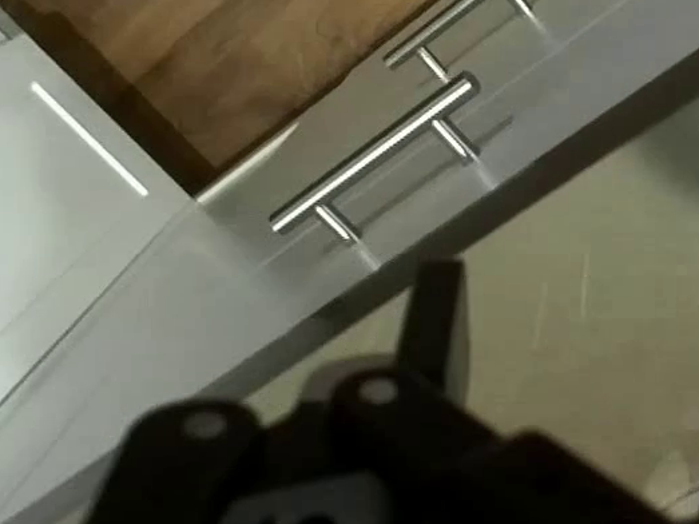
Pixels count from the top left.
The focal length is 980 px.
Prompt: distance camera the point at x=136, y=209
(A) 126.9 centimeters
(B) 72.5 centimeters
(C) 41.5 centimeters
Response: (A) 126.9 centimeters

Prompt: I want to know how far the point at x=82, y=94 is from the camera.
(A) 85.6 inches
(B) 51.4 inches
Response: (B) 51.4 inches

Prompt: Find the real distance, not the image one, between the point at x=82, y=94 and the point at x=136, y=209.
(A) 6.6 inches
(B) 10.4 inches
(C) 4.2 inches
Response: (A) 6.6 inches

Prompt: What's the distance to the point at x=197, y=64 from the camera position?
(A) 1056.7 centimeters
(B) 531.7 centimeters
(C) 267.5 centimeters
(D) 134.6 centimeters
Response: (D) 134.6 centimeters

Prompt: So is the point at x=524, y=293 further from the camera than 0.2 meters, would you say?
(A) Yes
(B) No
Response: (A) Yes

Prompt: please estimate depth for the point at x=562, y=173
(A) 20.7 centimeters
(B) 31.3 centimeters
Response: (B) 31.3 centimeters

